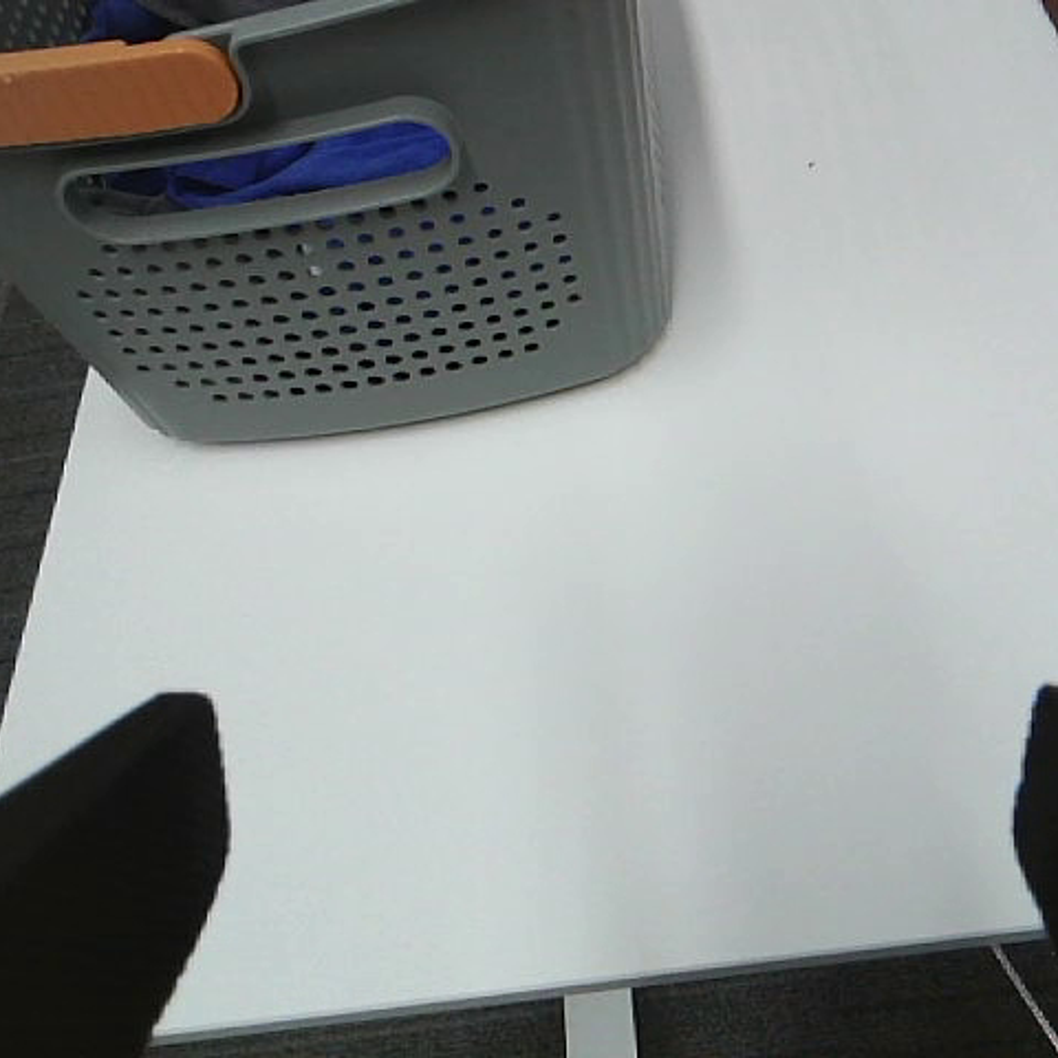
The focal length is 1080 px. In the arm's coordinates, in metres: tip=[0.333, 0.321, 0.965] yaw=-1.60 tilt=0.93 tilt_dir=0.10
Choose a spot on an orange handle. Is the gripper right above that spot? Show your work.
Orange handle: pixel (76, 91)
Going straight down, the gripper lands at: (737, 1012)
Offset right in the picture: about -0.153 m
Offset up in the picture: about 0.202 m
Picture right, in the arm's axes = (cos(yaw), sin(yaw)) = (cos(-1.60), sin(-1.60)) = (-0.029, -1.000)
Picture up, in the arm's axes = (-sin(yaw), cos(yaw)) = (1.000, -0.029)
Move = offset right * picture right + offset up * picture up = -0.153 * (-0.029, -1.000) + 0.202 * (1.000, -0.029) = (0.206, 0.147) m
Goal = tip + move = (0.333, 0.321) + (0.206, 0.147) = (0.539, 0.468) m
Length of the move = sqrt(0.206^2 + 0.147^2) = 0.253 m
Lined up (within 0.02 m)? 0.253 >= 0.02, so no
